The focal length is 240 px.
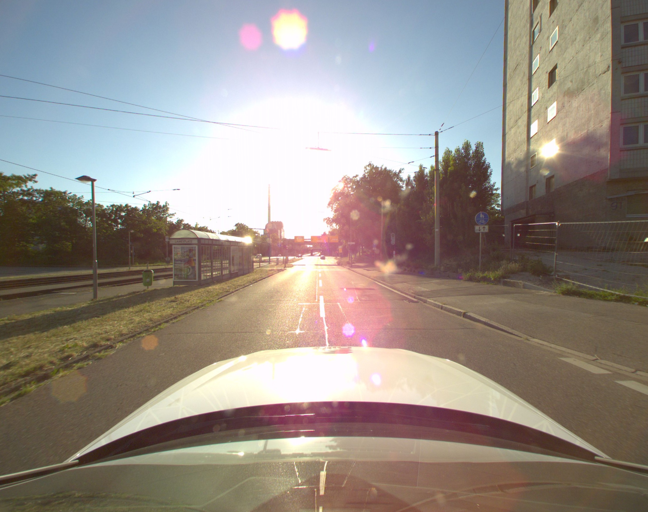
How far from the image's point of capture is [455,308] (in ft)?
21.4

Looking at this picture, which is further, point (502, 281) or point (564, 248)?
point (564, 248)

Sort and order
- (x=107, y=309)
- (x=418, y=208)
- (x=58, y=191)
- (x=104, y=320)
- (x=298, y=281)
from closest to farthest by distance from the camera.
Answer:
1. (x=104, y=320)
2. (x=107, y=309)
3. (x=298, y=281)
4. (x=418, y=208)
5. (x=58, y=191)

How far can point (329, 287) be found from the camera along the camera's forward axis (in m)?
11.8

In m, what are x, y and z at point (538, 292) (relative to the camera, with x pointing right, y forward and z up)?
(6.47, 7.47, -1.15)

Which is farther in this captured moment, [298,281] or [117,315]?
[298,281]

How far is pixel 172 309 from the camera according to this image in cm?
697

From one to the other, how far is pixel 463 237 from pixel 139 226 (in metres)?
55.2

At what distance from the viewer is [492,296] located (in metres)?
7.51

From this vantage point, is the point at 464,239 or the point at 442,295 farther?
the point at 464,239

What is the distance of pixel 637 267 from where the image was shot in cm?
898

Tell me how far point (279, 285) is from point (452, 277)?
917cm

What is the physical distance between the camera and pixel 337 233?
7502 centimetres

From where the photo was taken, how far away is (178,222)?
66421 mm

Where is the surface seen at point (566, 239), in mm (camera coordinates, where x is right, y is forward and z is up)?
(16312, 16607, 1049)

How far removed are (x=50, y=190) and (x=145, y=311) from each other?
2263 inches

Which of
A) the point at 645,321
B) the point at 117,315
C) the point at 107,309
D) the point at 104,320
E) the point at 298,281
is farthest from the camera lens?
the point at 298,281

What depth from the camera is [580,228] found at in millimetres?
15331

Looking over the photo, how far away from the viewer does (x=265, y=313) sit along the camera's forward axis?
6.65 metres

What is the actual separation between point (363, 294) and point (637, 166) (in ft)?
54.6

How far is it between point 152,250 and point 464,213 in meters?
57.8

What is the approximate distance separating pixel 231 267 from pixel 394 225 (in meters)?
18.3

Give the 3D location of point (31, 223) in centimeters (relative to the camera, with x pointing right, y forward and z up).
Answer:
(-4627, 3782, 477)
